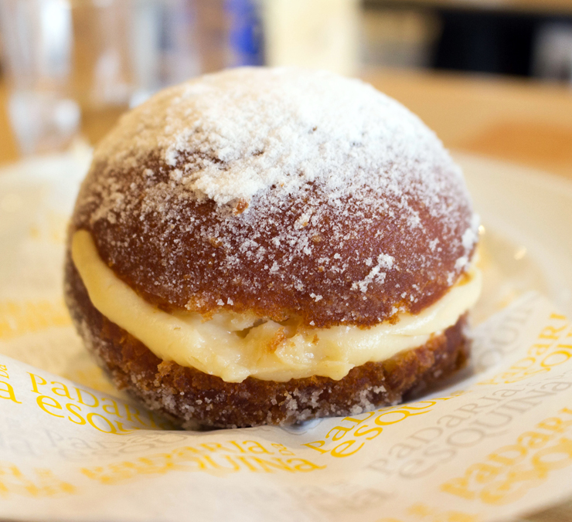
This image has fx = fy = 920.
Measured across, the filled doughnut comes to 8.8 centimeters.
